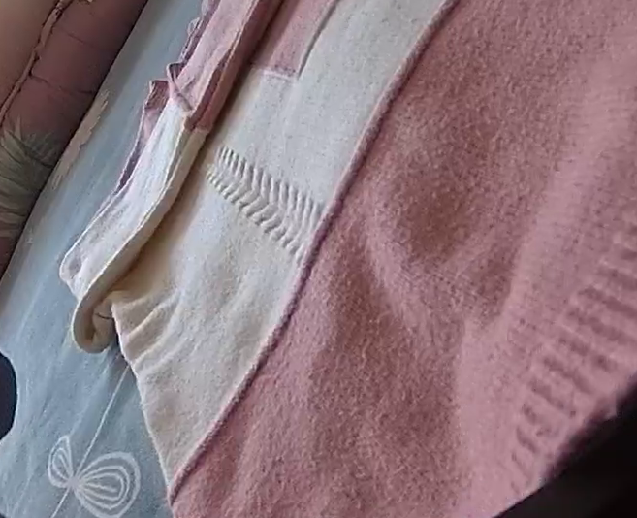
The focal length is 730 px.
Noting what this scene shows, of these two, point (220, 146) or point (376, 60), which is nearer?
point (376, 60)

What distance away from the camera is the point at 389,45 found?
239 mm

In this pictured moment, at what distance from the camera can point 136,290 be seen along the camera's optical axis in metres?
0.36

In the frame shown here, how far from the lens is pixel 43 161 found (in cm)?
98.6

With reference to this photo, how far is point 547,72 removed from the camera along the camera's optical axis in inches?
6.82

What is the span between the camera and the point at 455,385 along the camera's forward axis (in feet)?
0.52

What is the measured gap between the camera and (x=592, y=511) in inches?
2.87

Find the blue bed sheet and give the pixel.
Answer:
(56,368)

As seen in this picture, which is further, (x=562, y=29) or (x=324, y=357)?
(x=324, y=357)

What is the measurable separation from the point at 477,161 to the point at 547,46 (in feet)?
0.12

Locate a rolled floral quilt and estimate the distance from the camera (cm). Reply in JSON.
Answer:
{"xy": [27, 77], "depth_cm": 97.5}

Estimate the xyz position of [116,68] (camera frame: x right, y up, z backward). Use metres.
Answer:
(-0.265, 0.250, -0.908)

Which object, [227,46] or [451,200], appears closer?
[451,200]

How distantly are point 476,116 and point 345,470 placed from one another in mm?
98

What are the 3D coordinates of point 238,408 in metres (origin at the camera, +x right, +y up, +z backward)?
(-0.024, -0.047, -0.225)

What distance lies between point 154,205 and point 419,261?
231mm

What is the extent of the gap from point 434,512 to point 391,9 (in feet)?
0.58

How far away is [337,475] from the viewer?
0.18 meters

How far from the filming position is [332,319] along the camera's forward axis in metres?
0.20
